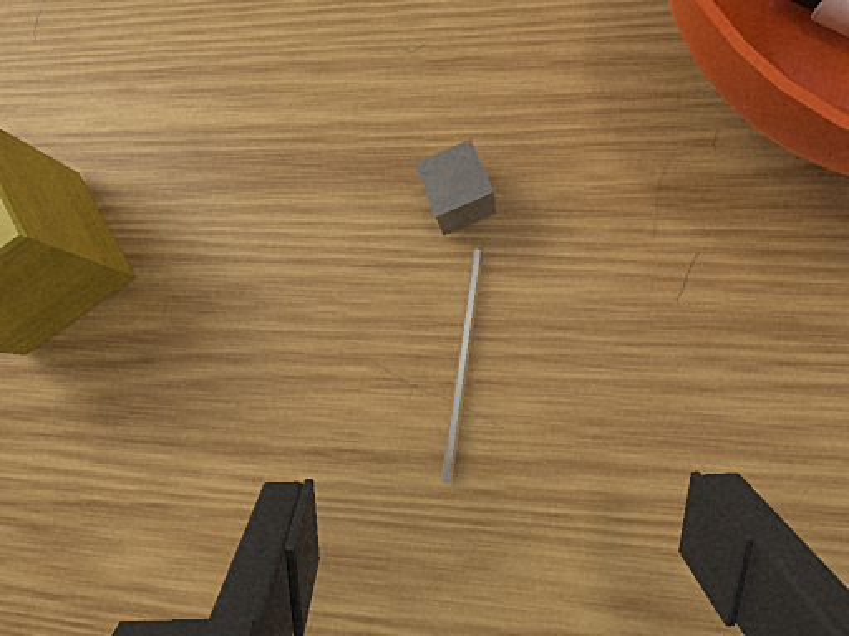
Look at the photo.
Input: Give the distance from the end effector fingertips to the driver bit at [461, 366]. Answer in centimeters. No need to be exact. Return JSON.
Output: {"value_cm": 8}
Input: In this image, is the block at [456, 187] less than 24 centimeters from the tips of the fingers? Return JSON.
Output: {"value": true}
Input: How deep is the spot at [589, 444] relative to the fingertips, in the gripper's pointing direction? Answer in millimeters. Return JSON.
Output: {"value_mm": 64}
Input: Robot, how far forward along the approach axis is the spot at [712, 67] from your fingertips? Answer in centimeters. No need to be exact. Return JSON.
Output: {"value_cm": 6}
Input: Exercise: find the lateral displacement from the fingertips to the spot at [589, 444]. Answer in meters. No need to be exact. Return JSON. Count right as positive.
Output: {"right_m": 0.04}
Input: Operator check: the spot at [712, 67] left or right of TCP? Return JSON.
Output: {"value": "right"}
